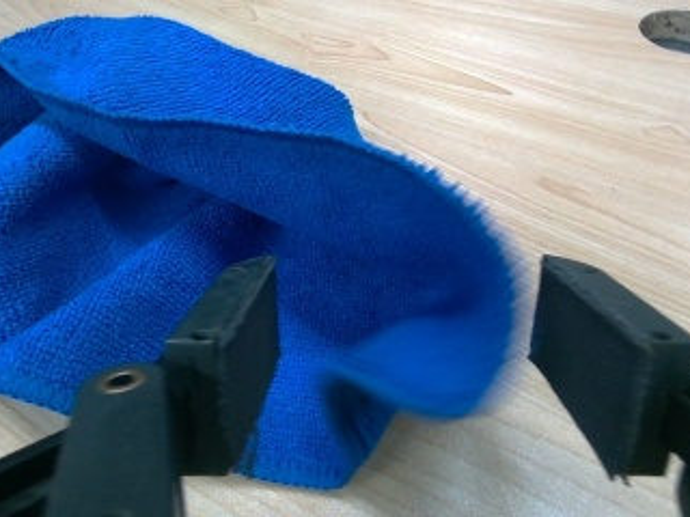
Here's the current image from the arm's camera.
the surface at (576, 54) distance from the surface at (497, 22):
5.4 cm
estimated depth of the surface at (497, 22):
27.5 cm
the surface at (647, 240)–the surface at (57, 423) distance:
21.3 cm
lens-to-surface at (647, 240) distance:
17.0 cm
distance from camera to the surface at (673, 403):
6.5 cm
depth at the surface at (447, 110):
22.8 cm
